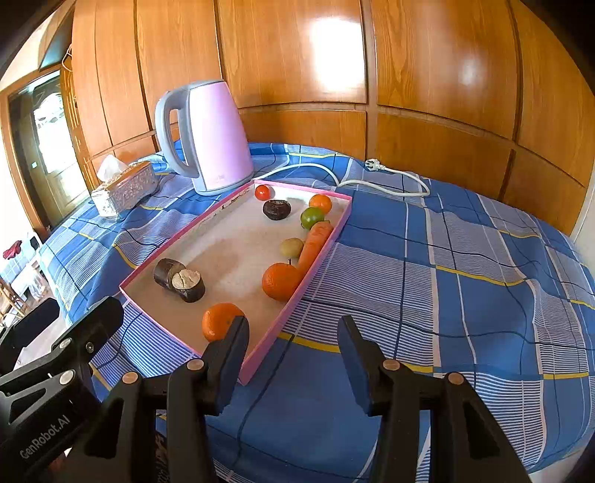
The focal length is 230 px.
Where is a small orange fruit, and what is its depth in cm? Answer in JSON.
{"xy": [320, 203], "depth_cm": 33.5}
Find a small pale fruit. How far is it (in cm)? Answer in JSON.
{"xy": [292, 248], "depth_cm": 26.9}
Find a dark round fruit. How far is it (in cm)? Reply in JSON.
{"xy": [276, 209], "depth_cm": 33.5}
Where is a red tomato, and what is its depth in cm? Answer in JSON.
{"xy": [262, 192], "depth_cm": 38.5}
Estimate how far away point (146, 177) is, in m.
0.494
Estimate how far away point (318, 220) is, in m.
0.306
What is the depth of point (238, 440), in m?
0.130
